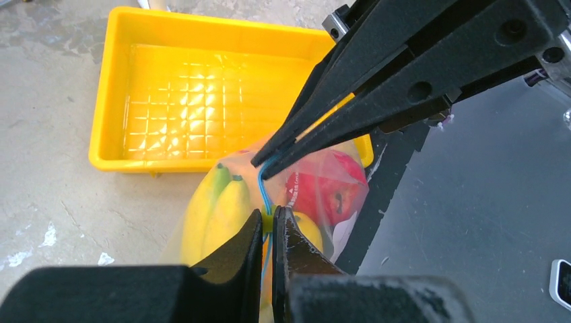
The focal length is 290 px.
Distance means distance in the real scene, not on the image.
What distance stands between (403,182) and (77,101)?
52.0cm

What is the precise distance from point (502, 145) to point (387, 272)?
381mm

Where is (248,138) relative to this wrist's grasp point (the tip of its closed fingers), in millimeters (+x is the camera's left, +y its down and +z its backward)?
(57, -65, -306)

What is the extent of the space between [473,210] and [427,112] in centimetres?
45.8

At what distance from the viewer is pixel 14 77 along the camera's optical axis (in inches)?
15.69

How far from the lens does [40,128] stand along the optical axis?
1.263 feet

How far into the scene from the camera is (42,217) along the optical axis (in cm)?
35.2

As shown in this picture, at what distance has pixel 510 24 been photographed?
94mm

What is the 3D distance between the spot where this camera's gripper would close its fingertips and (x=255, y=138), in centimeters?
31.8

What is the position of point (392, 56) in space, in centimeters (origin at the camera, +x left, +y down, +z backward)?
(-4.0, -4.2, -11.3)

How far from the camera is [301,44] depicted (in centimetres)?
49.9

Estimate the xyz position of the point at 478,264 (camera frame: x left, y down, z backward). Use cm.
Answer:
(-31.3, 16.6, -47.6)

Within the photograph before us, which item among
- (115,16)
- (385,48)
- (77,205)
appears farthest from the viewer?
(115,16)

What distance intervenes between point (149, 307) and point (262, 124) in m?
0.447

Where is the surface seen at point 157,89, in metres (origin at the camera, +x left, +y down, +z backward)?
(0.204, -0.116, -0.444)

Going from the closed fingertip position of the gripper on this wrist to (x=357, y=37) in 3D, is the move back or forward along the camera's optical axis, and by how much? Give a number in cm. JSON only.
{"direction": "back", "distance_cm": 3.6}

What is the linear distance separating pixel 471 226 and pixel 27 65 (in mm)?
736

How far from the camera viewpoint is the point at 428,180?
507 mm

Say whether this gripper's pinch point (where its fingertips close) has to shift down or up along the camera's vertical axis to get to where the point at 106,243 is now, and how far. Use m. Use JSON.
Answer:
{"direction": "down", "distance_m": 0.076}

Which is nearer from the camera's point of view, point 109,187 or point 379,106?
point 379,106

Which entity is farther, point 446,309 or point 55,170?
point 55,170

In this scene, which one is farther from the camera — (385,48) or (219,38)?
(219,38)

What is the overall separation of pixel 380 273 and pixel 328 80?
38.6 centimetres

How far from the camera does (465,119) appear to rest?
1.905 ft

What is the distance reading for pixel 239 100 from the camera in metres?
0.473

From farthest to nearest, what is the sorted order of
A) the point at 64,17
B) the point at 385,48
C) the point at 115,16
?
the point at 64,17 > the point at 115,16 > the point at 385,48

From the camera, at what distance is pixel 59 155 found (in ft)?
1.246
